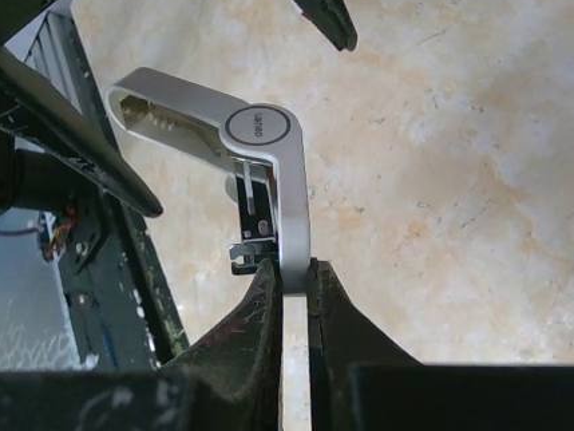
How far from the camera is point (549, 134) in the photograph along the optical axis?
0.773 ft

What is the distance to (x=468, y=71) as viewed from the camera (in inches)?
10.59

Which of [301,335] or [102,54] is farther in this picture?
[102,54]

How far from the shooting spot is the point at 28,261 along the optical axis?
2.159ft

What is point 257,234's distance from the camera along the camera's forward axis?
0.152m

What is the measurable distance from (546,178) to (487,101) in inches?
2.03

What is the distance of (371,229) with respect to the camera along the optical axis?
302mm

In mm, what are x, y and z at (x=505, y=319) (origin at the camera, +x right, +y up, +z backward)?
(102, -49, -241)

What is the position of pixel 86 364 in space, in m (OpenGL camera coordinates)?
(-0.193, -0.144, -0.519)

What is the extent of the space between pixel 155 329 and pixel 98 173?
0.322m

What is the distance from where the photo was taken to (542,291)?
0.230 m

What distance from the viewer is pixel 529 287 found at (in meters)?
0.235

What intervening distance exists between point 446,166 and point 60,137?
19.3 cm

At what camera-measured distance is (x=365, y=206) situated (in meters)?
0.308

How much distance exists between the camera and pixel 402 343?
0.279 meters

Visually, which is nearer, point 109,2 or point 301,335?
point 301,335

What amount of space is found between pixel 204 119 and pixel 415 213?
14.9cm

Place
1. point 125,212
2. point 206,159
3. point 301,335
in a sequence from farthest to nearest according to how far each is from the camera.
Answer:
point 125,212 → point 206,159 → point 301,335

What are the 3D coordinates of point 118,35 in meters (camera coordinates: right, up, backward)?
(-0.185, 0.199, -0.581)

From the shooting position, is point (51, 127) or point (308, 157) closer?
point (51, 127)

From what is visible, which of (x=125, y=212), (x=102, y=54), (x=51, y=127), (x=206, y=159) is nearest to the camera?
(x=51, y=127)

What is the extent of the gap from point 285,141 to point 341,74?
0.624 ft

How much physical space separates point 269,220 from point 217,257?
0.256m
